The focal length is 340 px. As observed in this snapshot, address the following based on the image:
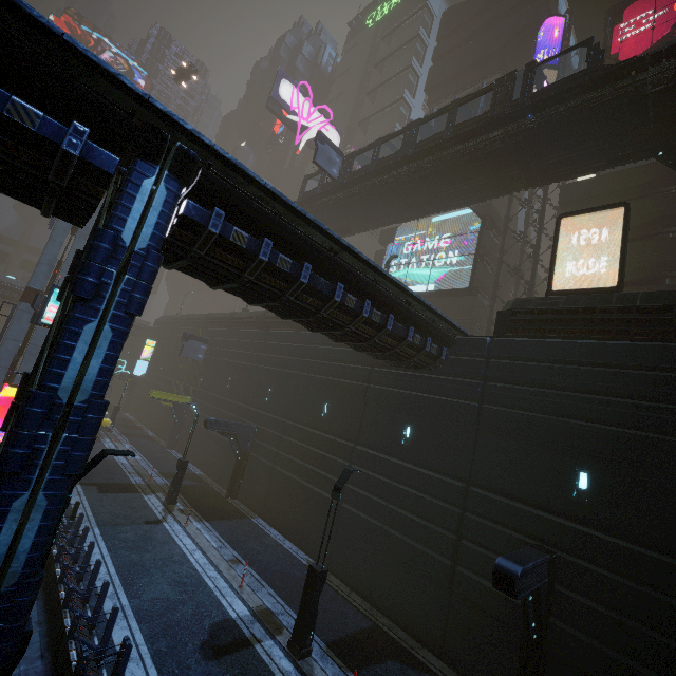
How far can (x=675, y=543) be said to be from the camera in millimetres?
9125

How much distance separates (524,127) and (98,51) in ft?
347

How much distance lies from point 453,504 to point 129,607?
11.6 metres

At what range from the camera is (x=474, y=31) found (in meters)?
36.8

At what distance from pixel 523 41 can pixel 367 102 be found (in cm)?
2853

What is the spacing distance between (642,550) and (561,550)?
6.83ft

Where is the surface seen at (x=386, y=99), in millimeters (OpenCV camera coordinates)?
(7505, -37194, 52781)

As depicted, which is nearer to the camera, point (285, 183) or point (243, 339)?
point (243, 339)

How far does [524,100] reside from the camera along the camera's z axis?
17.3 metres

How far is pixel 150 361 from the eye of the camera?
44.9 meters

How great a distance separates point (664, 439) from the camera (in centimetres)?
971

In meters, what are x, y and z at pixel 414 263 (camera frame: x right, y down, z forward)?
(7.27, -7.07, 32.09)

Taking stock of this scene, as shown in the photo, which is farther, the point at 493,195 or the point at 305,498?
the point at 493,195

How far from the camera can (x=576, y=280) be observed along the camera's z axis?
23016 mm

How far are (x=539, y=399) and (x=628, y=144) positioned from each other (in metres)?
13.9

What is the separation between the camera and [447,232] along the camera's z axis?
3055 cm

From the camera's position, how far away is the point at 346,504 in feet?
54.7

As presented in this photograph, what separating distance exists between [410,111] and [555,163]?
4159cm

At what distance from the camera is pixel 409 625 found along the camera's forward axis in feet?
42.9

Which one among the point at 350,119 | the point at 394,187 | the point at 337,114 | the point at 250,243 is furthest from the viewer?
the point at 337,114

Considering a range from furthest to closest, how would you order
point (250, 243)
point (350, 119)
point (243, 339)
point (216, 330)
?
point (350, 119) → point (216, 330) → point (243, 339) → point (250, 243)

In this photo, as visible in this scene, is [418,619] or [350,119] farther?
[350,119]

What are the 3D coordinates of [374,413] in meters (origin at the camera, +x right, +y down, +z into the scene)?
(1.86, 3.86, 17.28)
